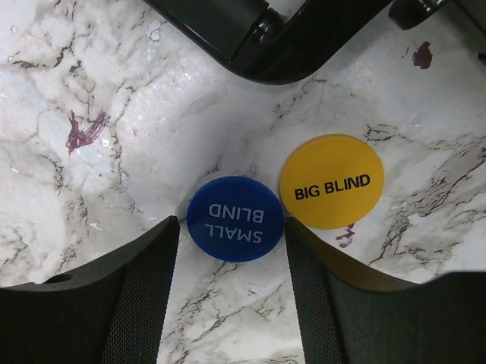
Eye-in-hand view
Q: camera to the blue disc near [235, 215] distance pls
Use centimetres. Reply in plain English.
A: From the lens, the blue disc near [235, 215] is about 14.0 cm away.
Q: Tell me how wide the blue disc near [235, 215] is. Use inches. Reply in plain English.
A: Width-wise, the blue disc near [235, 215] comes in at 1.9 in.
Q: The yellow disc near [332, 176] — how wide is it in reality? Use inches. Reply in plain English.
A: From the image, the width of the yellow disc near [332, 176] is estimated at 1.9 in.
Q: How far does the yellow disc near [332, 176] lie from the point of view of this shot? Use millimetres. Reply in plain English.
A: In this image, the depth of the yellow disc near [332, 176] is roughly 137 mm.
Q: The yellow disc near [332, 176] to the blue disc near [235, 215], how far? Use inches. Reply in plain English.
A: A string stretched from the yellow disc near [332, 176] to the blue disc near [235, 215] would measure 1.9 in.
